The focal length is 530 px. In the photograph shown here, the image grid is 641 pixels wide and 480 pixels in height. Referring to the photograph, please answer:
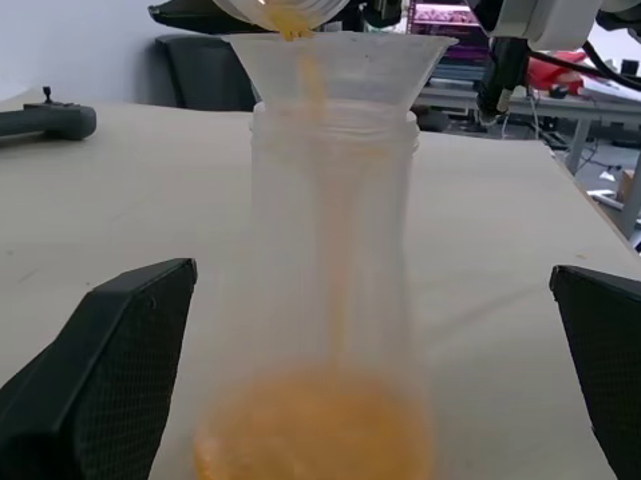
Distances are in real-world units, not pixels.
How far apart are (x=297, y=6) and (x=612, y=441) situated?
0.143 metres

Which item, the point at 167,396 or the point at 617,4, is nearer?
the point at 167,396

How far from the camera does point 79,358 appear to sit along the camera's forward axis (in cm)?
6.3

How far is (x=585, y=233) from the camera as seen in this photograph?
0.437m

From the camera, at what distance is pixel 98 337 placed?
2.59 inches

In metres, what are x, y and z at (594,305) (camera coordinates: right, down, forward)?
(0.045, 0.011, 0.086)

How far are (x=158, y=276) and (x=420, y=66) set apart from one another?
0.266 feet

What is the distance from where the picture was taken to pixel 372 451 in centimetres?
20.2

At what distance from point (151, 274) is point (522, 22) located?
12.2 centimetres

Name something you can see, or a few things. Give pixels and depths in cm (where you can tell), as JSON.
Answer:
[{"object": "funnel", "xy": [340, 66]}, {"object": "bottle", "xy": [331, 325]}, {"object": "orange liquid", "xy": [309, 464], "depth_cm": 19.4}]

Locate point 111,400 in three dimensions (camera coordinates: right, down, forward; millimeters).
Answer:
(-25, 20, 65)

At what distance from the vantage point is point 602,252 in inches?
15.91

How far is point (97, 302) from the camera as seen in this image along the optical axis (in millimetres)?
73

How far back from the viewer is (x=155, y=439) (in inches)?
3.12

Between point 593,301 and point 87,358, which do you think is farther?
point 593,301

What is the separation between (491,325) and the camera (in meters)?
0.290

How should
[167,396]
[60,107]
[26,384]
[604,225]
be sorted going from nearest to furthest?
[26,384]
[167,396]
[604,225]
[60,107]

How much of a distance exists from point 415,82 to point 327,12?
5.1 centimetres
